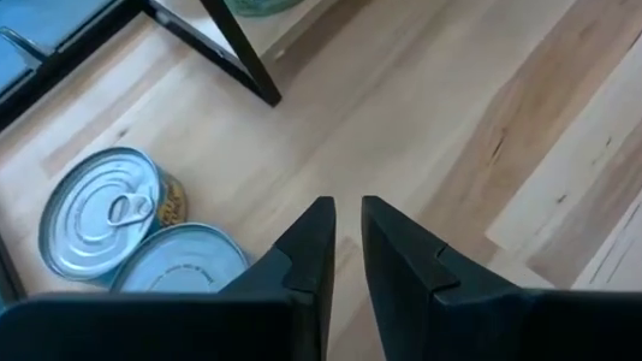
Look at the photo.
(1) Estimate the silver-lidded tin @ (117, 199)'s real width, not how big it looks in the image.
(A) 8.8 centimeters
(B) 15.9 centimeters
(C) 4.8 centimeters
(D) 28.9 centimeters
Solution: (A)
